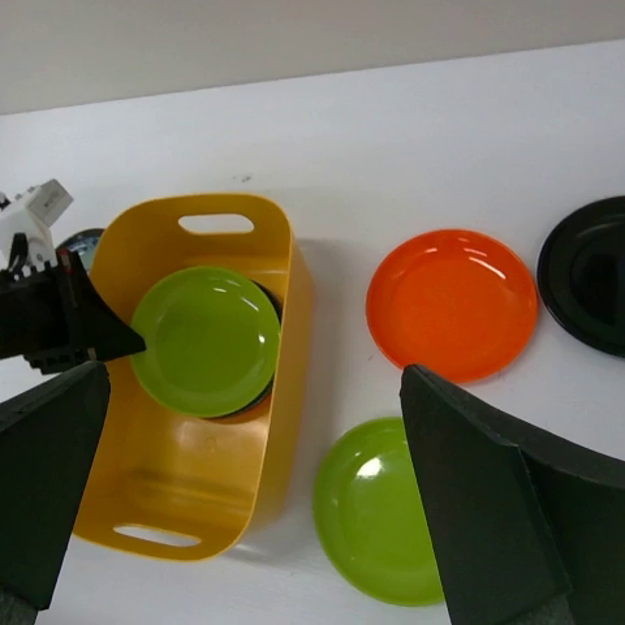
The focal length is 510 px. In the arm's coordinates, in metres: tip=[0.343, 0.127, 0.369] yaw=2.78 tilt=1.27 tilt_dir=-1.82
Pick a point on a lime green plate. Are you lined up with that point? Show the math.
Lime green plate: at (206, 322)
Where the gripper would land if lowered straight down: (403, 467)
Gap right in the image: about -0.184 m
Gap up in the image: about 0.148 m
Image right, in the arm's axes = (cos(yaw), sin(yaw)) = (cos(2.78), sin(2.78)) = (-0.935, 0.354)
Image up, in the arm's axes = (-sin(yaw), cos(yaw)) = (-0.354, -0.935)
Move = gap right * image right + gap up * image up = -0.184 * (-0.935, 0.354) + 0.148 * (-0.354, -0.935) = (0.120, -0.204) m
New position = tip + move = (0.343, 0.127) + (0.120, -0.204) = (0.463, -0.077) m
Distance to move = sqrt(0.120^2 + (-0.204)^2) = 0.237 m
Lined up (within 0.02 m)? 0.237 >= 0.02, so no
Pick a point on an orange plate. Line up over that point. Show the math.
Orange plate: at (452, 300)
Where the gripper would land if lowered straight down: (403, 467)
Gap right in the image: about 0.060 m
Gap up in the image: about 0.150 m
Image right, in the arm's axes = (cos(yaw), sin(yaw)) = (cos(2.78), sin(2.78)) = (-0.935, 0.354)
Image up, in the arm's axes = (-sin(yaw), cos(yaw)) = (-0.354, -0.935)
Move = gap right * image right + gap up * image up = 0.060 * (-0.935, 0.354) + 0.150 * (-0.354, -0.935) = (-0.109, -0.119) m
New position = tip + move = (0.343, 0.127) + (-0.109, -0.119) = (0.234, 0.008) m
Distance to move = sqrt((-0.109)^2 + (-0.119)^2) = 0.161 m
Already lined up (within 0.02 m)? 0.161 >= 0.02, so no
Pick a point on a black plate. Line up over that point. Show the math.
Black plate: at (608, 259)
Where the gripper would land if lowered straight down: (403, 467)
Gap right in the image: about 0.194 m
Gap up in the image: about 0.169 m
Image right, in the arm's axes = (cos(yaw), sin(yaw)) = (cos(2.78), sin(2.78)) = (-0.935, 0.354)
Image up, in the arm's axes = (-sin(yaw), cos(yaw)) = (-0.354, -0.935)
Move = gap right * image right + gap up * image up = 0.194 * (-0.935, 0.354) + 0.169 * (-0.354, -0.935) = (-0.241, -0.089) m
New position = tip + move = (0.343, 0.127) + (-0.241, -0.089) = (0.102, 0.038) m
Distance to move = sqrt((-0.241)^2 + (-0.089)^2) = 0.257 m
Already lined up (within 0.02 m)? 0.257 >= 0.02, so no
